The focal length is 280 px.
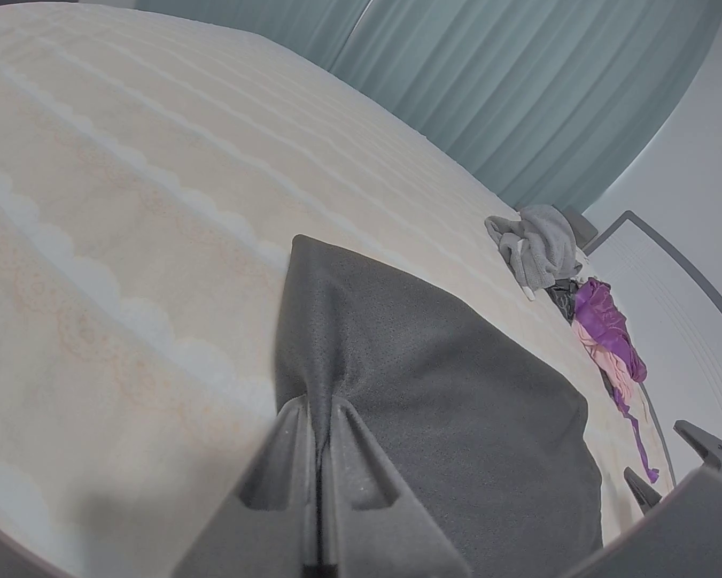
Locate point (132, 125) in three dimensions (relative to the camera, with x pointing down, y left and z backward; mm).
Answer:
(-116, 161, -136)

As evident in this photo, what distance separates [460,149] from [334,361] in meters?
1.584

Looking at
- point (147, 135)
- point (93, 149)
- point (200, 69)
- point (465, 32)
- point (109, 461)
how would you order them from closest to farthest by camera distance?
1. point (109, 461)
2. point (93, 149)
3. point (147, 135)
4. point (200, 69)
5. point (465, 32)

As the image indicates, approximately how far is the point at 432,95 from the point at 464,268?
1.352 meters

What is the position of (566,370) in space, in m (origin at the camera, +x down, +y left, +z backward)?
(0.115, -0.283, -0.334)

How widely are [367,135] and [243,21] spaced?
1.478 m

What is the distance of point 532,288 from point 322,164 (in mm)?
363

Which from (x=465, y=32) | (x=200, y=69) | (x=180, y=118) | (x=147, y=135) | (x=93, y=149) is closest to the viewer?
(x=93, y=149)

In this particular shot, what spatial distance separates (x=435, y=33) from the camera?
1022 millimetres

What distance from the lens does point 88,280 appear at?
78 mm

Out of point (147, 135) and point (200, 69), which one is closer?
point (147, 135)

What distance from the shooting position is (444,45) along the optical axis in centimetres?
105.2

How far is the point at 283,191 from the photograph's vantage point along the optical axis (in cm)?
19.4

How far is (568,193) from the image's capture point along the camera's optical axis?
56.10 inches

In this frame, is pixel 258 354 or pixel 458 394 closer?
pixel 258 354

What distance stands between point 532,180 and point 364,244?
1668 millimetres

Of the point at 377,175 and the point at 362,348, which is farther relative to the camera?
the point at 377,175

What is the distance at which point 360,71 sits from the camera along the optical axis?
1.189m

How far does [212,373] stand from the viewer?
0.309ft

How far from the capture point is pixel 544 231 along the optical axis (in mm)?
436

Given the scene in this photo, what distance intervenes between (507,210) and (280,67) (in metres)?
0.933

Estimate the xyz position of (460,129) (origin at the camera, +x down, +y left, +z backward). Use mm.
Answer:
(-830, -555, -1308)

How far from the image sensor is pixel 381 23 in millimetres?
1019
